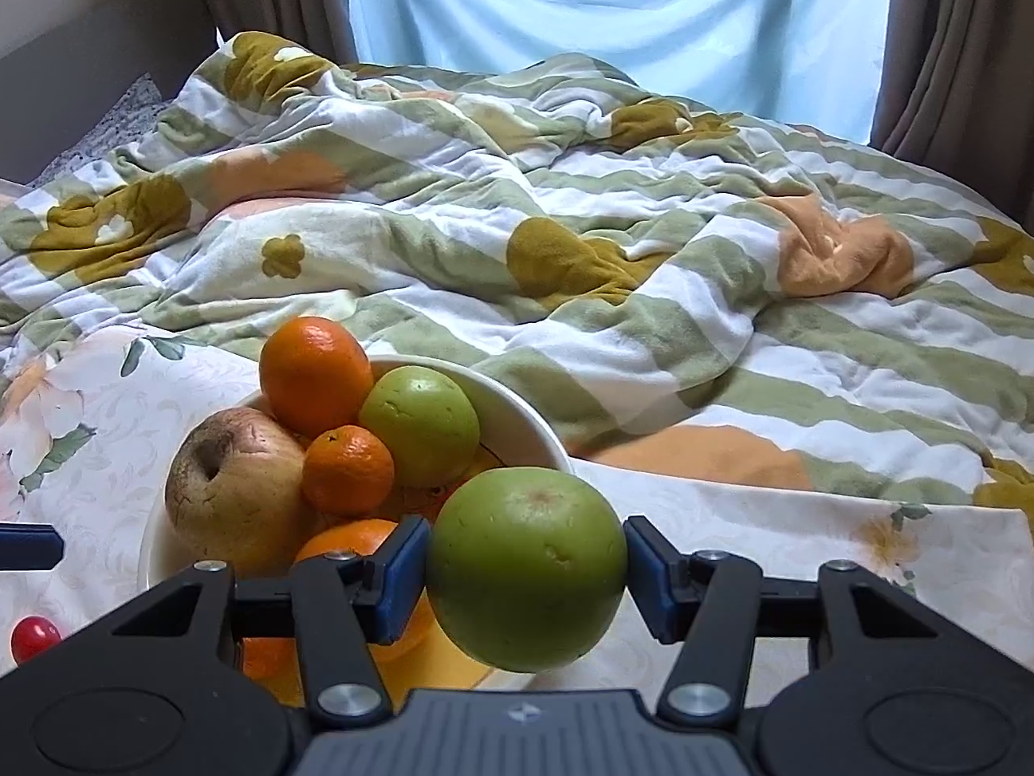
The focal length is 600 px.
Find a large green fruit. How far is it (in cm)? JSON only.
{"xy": [528, 557], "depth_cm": 11.3}
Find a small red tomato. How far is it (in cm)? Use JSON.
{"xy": [37, 632], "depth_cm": 19.8}
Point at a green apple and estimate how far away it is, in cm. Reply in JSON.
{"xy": [422, 416], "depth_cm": 24.7}
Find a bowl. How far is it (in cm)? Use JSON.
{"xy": [515, 434], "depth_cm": 26.2}
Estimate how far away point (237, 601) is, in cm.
8.3
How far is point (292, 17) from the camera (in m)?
1.197
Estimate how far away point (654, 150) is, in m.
0.878
